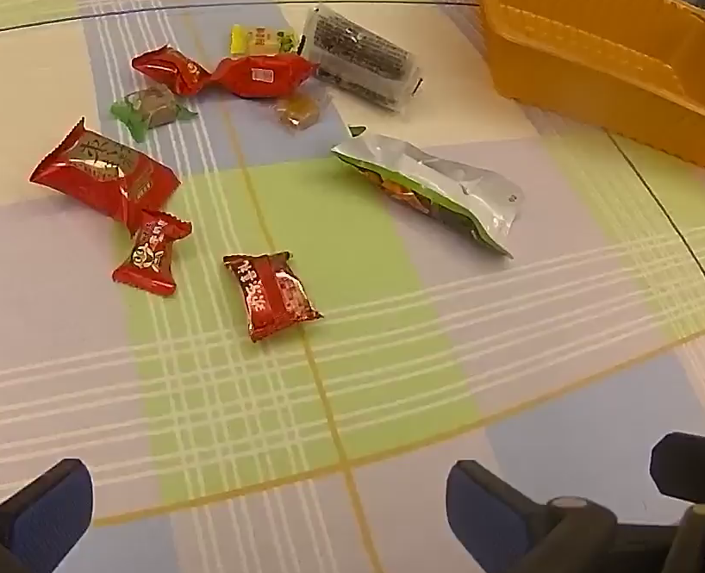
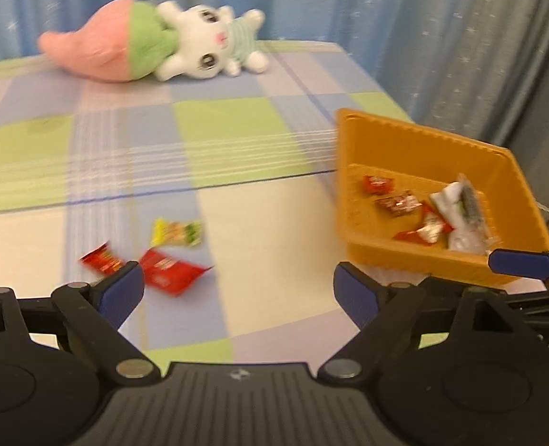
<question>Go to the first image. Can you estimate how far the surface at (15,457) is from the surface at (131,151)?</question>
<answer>0.160 m</answer>
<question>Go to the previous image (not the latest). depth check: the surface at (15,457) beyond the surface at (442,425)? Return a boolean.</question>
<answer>false</answer>
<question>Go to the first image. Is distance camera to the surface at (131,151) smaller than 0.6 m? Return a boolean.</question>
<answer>true</answer>
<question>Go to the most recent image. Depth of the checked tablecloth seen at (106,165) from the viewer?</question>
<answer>0.389 m</answer>
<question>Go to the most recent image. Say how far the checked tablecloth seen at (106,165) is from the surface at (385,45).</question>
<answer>0.862 m</answer>
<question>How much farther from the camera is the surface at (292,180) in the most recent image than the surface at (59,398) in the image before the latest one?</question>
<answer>0.168 m</answer>
